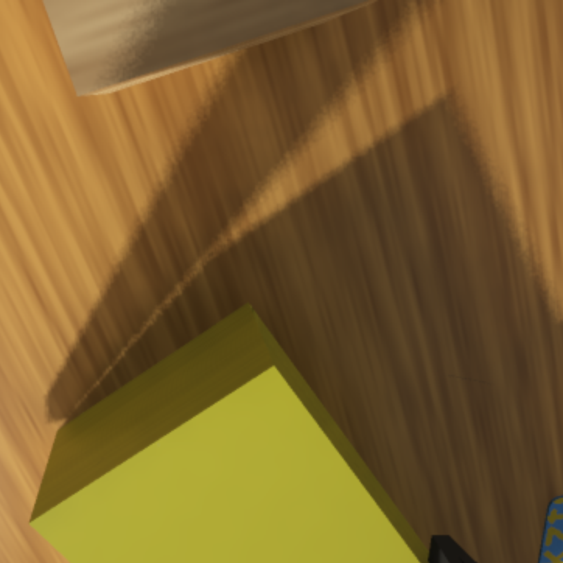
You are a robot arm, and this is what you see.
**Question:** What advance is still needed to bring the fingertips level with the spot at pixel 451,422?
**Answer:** approx. 2.5 cm

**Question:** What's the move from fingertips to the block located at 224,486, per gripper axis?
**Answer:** 0.5 cm to the right, then 2.4 cm up, then 1.2 cm back

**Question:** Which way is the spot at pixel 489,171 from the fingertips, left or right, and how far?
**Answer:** 6.3 cm to the right

